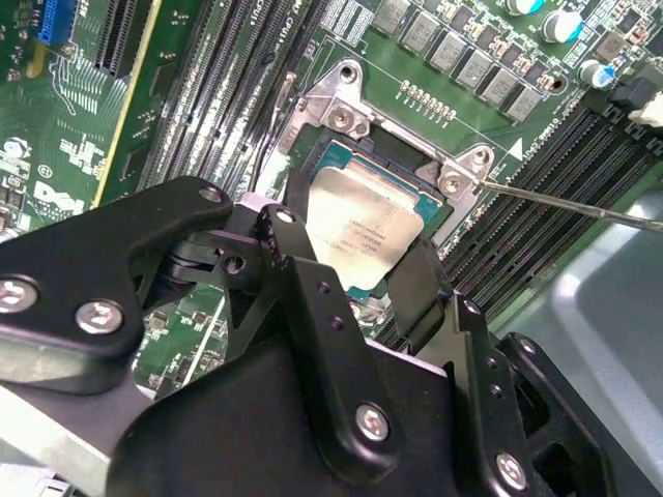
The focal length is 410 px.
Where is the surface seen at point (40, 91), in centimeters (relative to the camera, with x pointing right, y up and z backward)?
(-10.0, 5.4, -14.1)

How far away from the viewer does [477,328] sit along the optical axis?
11.0 centimetres

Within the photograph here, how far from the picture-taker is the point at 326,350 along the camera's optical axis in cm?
7.0

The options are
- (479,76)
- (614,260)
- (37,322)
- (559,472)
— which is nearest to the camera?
(37,322)

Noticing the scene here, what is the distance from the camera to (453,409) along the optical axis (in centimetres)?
8.3

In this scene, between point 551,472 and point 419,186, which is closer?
point 551,472

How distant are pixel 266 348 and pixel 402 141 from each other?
0.10 m

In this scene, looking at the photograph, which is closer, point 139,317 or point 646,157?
point 139,317

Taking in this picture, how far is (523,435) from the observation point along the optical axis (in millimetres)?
77

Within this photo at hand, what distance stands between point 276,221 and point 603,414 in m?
0.12

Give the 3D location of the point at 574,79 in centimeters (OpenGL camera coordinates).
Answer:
(8.1, 5.6, -13.5)

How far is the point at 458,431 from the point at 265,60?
120 mm

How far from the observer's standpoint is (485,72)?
13.0 centimetres

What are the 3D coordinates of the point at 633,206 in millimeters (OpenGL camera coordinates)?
(119, 16, -159)

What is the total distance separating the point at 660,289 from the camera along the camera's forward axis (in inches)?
5.46

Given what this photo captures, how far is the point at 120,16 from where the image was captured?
0.397 ft

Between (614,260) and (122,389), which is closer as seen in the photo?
(122,389)

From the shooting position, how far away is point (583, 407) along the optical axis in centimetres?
9.7

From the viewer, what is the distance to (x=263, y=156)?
0.15 meters

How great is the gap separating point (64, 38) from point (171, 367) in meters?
0.15

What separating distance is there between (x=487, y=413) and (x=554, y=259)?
0.12 meters

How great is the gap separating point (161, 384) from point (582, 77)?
0.763 ft

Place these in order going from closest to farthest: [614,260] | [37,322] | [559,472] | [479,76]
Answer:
[37,322] < [559,472] < [479,76] < [614,260]
